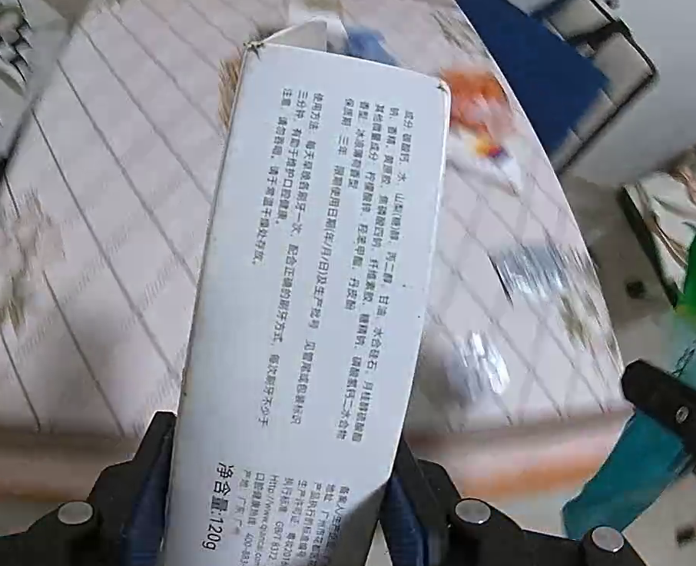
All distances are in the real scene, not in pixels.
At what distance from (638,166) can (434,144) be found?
87.50 inches

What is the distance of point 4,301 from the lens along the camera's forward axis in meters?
0.330

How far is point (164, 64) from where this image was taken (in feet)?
1.729

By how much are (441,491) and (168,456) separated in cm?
5.9

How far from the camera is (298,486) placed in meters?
0.088

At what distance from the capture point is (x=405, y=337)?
9.3cm

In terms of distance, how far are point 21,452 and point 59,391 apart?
0.061 m

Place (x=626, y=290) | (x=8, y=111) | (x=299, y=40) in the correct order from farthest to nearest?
1. (x=626, y=290)
2. (x=8, y=111)
3. (x=299, y=40)

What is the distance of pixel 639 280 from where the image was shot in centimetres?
174.8

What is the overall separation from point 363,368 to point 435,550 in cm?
3.8

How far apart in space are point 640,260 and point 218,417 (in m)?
2.215

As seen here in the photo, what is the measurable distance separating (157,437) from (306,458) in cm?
3.5

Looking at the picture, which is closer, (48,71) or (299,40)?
(299,40)

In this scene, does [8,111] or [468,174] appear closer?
[468,174]

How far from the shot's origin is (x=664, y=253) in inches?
46.88

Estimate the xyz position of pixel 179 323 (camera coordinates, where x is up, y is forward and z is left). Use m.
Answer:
(-0.034, 0.374, 0.140)

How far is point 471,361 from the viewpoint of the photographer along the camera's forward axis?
17.32 inches

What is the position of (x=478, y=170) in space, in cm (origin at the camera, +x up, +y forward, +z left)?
(14.4, 58.1, -17.1)

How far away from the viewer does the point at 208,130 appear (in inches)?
19.23

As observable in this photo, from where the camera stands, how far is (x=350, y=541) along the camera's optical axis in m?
0.091

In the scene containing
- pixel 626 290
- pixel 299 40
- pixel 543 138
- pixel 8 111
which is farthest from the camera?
pixel 626 290

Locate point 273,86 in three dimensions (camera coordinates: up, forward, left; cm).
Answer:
(4.0, 8.9, 1.4)

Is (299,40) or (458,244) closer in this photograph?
(299,40)
